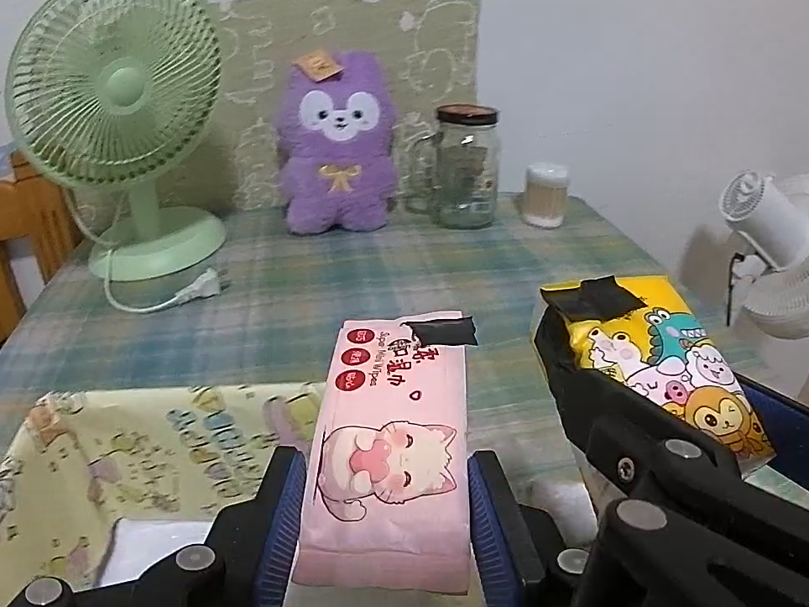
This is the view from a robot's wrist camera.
**which is tinier in reality, the purple plush toy or the pink tissue pack?**
the pink tissue pack

**Which way in the image, up or down, should the robot move the purple plush toy to put it at the pink tissue pack?**
down

**The purple plush toy is staying where it is; to get the pink tissue pack there, must it go farther from the camera or closer to it?**
farther

